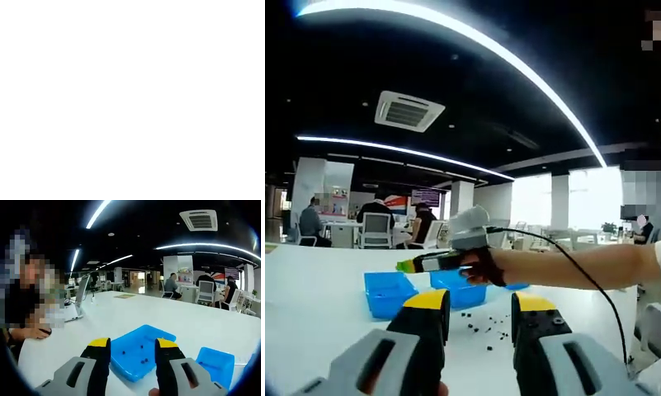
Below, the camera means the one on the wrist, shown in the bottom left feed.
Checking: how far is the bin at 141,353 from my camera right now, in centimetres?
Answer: 21.7 centimetres
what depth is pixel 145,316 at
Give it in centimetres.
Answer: 47.4 centimetres
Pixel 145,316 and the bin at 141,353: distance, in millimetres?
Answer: 268 millimetres
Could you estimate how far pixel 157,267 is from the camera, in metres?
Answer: 4.551 metres
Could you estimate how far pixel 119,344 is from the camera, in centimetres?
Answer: 21.7 centimetres
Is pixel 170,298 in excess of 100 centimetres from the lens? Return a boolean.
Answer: true
